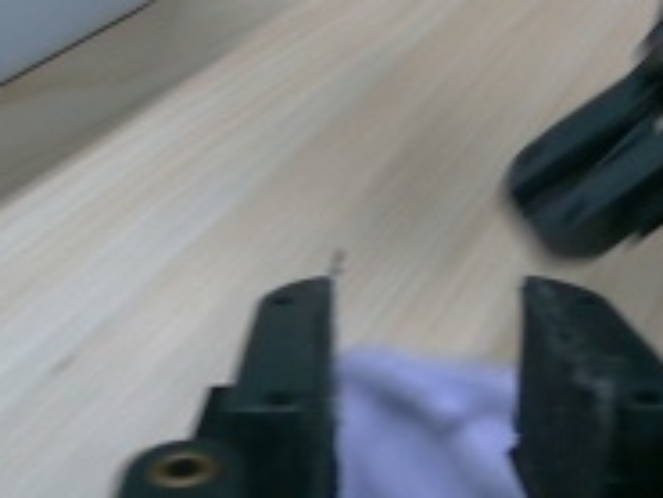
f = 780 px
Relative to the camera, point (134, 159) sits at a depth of 22.1 cm.
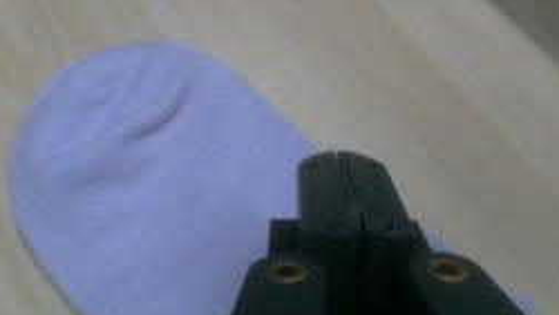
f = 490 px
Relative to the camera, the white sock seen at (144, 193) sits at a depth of 15.4 cm.
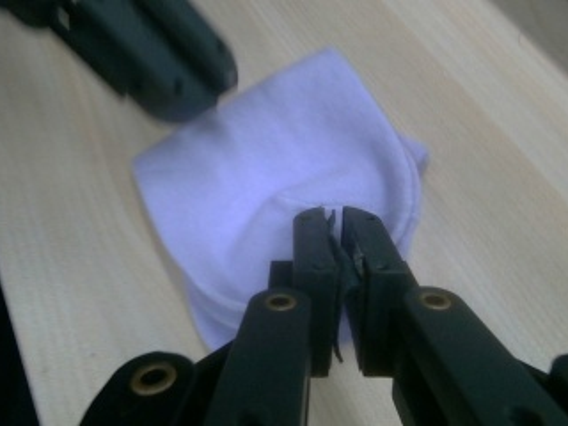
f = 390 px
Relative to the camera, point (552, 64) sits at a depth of 15.8 cm.
